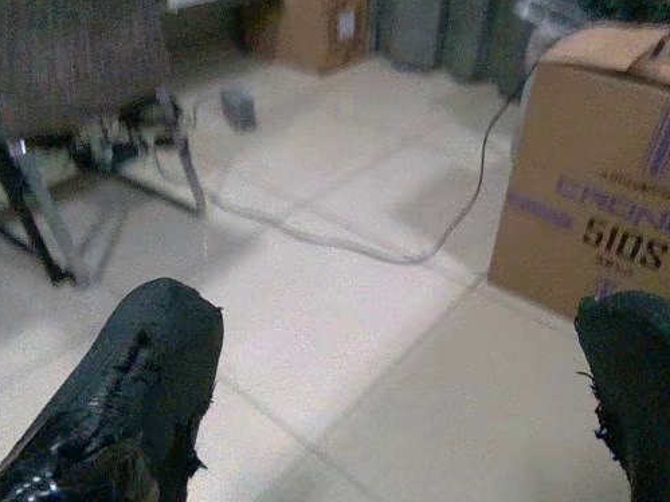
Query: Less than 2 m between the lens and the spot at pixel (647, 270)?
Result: Yes.
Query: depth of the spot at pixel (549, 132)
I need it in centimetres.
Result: 96.5
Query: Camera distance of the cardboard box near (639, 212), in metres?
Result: 0.936
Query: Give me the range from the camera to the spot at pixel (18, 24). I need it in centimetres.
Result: 94.4
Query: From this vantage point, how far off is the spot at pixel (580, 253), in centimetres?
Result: 104.6
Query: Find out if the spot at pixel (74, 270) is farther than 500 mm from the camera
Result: Yes.
